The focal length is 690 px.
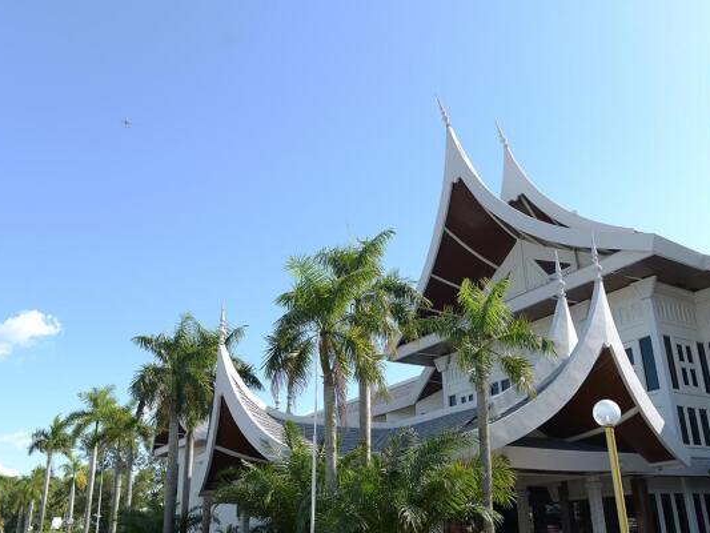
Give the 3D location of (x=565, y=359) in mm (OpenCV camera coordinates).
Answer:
(5438, 2393, 17804)

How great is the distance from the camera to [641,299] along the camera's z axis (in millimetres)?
23343

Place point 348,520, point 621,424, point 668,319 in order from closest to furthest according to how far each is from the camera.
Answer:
point 348,520
point 621,424
point 668,319

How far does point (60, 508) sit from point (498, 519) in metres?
64.3

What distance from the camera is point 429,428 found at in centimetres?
1902

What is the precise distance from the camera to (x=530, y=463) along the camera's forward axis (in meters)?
16.8

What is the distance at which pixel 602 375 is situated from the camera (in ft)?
58.3

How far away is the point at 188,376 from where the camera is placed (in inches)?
951

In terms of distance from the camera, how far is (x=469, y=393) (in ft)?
95.8

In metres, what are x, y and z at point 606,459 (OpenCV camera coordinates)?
(6.60, 5.05, 18.05)

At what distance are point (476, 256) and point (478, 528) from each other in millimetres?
14725

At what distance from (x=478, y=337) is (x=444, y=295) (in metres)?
15.8

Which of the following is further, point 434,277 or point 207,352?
point 434,277

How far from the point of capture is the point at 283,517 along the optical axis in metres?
16.1

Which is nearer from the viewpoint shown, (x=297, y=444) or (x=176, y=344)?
(x=297, y=444)

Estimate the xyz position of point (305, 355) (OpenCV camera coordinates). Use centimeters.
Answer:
(-112, 202, 1580)

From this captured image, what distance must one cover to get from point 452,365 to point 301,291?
16.3 metres

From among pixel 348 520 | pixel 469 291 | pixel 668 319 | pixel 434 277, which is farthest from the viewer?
pixel 434 277

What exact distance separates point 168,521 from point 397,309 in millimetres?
11616

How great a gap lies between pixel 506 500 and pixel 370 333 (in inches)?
188

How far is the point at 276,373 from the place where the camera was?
52.1ft

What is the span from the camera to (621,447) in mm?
18882

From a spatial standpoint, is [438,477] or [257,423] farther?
[257,423]
